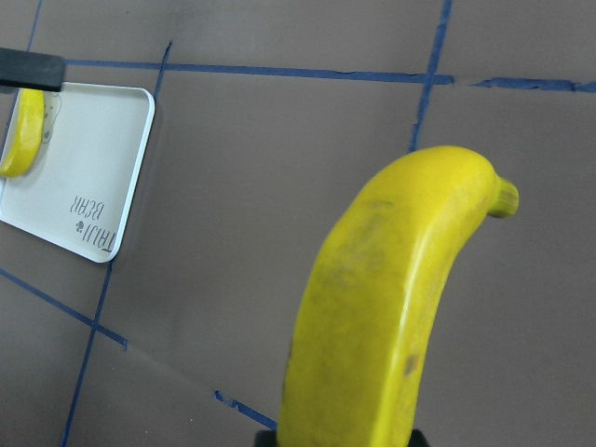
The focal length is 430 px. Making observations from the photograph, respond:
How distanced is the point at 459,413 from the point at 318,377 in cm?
33.3

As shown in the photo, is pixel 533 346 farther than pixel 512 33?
No

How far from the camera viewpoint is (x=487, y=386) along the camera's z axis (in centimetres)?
37.5

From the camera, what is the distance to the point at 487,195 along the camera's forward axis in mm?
137

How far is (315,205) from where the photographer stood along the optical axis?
1.582 ft

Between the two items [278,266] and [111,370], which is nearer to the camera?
[278,266]

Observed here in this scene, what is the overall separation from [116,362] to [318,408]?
583 mm

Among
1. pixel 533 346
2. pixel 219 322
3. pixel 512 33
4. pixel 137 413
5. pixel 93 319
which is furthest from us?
pixel 93 319

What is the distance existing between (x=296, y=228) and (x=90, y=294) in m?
0.37

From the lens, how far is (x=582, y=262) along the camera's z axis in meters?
0.35

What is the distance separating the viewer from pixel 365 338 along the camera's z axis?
106 millimetres

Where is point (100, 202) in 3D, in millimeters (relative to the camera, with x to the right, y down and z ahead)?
(-308, -30, 667)

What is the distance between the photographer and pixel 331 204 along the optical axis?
473mm

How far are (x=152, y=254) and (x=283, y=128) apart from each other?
0.846ft

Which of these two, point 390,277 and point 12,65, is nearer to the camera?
point 390,277

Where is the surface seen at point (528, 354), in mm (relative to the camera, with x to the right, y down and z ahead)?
(194, 112, 363)

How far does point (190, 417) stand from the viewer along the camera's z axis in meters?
0.53

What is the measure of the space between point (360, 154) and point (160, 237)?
0.30 metres

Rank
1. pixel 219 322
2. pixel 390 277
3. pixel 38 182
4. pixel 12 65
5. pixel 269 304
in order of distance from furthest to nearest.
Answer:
1. pixel 38 182
2. pixel 219 322
3. pixel 269 304
4. pixel 12 65
5. pixel 390 277

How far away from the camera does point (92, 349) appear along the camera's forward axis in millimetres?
635

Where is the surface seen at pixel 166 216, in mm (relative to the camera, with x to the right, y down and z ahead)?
(-184, -8, 596)

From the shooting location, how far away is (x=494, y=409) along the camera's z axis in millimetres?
370

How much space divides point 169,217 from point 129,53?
291 mm
